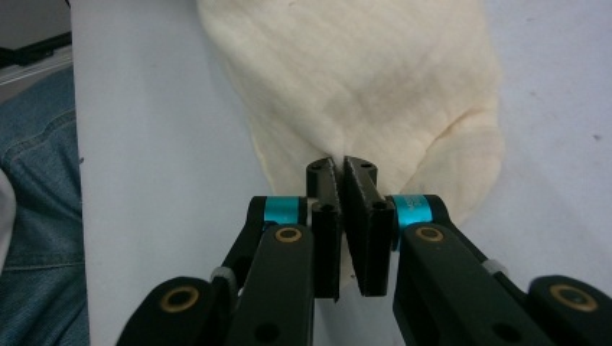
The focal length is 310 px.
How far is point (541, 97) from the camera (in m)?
0.12
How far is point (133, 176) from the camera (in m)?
0.14
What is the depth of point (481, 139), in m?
0.11
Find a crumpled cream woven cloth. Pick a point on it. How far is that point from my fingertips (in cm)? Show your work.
Where the fingertips would meet: pixel (330, 190), depth ≈ 11.2 cm
Crumpled cream woven cloth: pixel (361, 80), depth ≈ 11.6 cm
Forward = object depth - fingertip depth = 11.6 - 11.2 = 0.4 cm
Right of the fingertips ≈ 1.2 cm
Down from the fingertips ≈ -4.1 cm
Straight-line distance = √(forward² + right² + down²) = √(0.4² + 1.2² + (-4.1)²) = 4.3 cm
